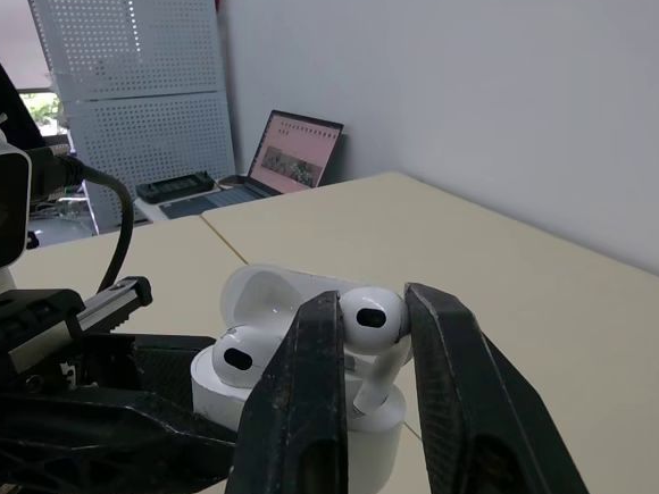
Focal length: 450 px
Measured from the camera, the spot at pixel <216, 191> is 49.7 in away.
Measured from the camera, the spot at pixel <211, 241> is 25.0 in away.
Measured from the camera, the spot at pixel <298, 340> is 2.9 in away.
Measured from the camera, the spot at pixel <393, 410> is 4.1 in away.
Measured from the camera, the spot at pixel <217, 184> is 51.1 in away.
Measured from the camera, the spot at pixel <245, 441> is 2.3 in away.
